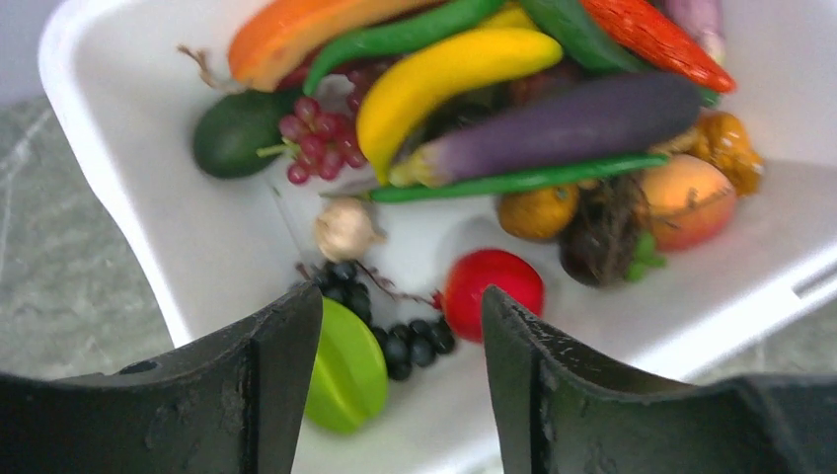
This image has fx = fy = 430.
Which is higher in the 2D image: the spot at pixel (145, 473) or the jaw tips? The jaw tips
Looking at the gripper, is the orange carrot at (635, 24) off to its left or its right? Right
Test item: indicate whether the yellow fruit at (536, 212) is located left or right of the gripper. Right
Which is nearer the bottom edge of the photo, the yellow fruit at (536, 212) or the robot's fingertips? The robot's fingertips
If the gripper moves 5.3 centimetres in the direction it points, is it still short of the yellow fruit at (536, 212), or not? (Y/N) Y
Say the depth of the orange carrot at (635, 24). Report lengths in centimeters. About 28.2 centimetres
